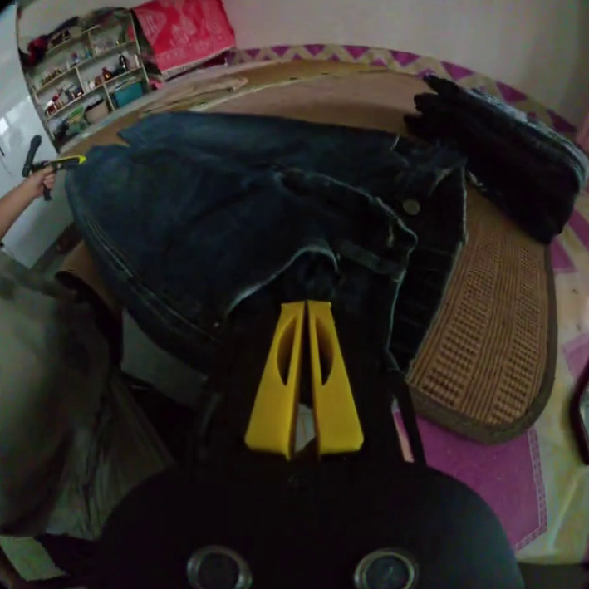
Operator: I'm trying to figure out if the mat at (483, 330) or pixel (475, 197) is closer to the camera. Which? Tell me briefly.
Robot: The closer one is the mat at (483, 330).
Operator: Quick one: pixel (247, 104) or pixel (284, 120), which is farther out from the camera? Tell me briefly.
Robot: pixel (247, 104)
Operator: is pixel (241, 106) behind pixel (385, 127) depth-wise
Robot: yes
